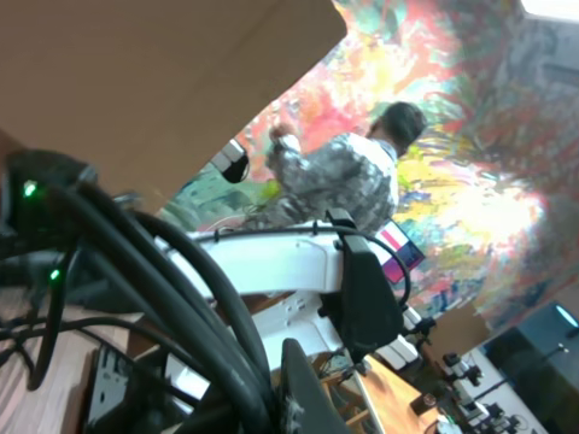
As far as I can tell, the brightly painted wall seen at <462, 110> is 2.69 m from the camera.
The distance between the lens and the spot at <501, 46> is 2.51 m.
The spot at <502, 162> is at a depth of 2.99 m.
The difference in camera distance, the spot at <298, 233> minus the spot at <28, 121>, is -0.36 m.
